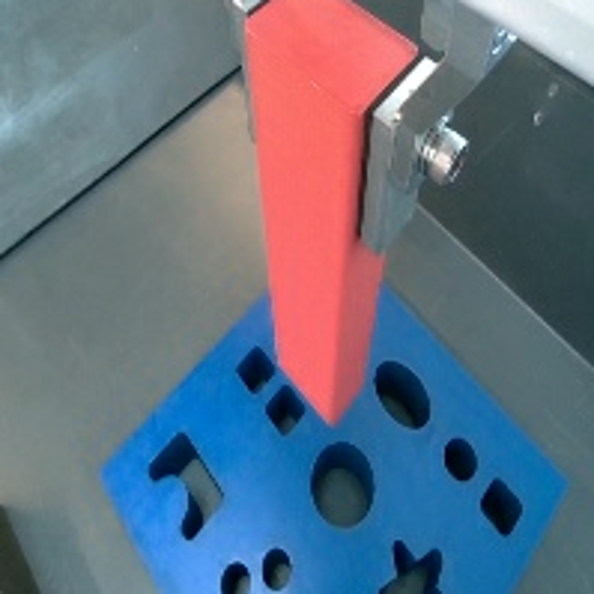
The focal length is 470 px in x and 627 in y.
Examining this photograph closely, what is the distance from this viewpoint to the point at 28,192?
1.566 ft

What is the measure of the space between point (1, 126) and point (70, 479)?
0.911 ft

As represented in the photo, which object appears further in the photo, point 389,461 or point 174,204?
point 174,204

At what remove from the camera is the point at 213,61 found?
557mm

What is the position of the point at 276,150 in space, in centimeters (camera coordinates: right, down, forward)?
(-0.6, -3.3, 14.0)

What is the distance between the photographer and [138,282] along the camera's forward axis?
1.484 ft

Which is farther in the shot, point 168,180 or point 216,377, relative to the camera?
point 168,180

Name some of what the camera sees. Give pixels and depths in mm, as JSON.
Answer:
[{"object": "bar", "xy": [317, 243], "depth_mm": 149}]

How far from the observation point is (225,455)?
1.095 ft

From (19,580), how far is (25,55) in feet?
1.215

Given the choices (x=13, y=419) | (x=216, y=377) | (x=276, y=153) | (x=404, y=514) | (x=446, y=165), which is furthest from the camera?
(x=13, y=419)

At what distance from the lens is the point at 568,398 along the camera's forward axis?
1.292 ft

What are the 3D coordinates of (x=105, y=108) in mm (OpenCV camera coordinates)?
(-210, -155, 505)

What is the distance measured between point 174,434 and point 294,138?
0.253 m

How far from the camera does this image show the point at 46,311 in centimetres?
44.2

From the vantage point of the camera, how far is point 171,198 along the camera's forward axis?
0.492 m

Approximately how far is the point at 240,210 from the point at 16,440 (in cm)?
25.2

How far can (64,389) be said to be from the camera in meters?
0.411
